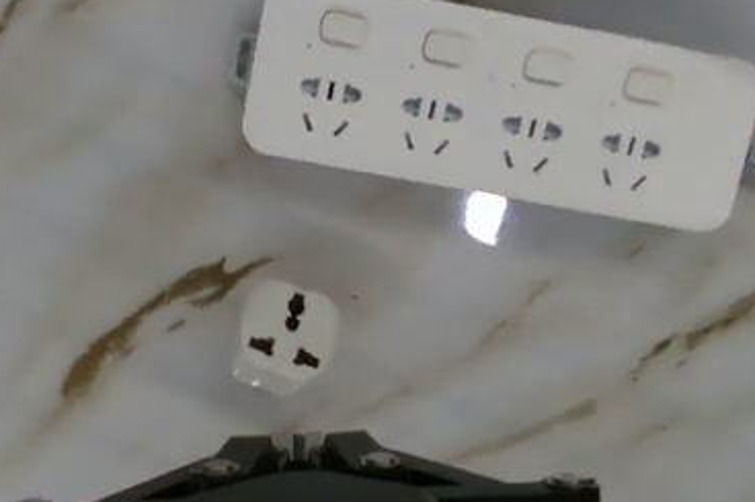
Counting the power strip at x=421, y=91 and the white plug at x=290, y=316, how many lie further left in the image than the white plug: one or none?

None

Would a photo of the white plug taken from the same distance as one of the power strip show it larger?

No

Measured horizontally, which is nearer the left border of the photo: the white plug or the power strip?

The white plug

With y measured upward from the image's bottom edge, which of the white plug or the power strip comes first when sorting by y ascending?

The white plug

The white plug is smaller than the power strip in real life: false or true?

True

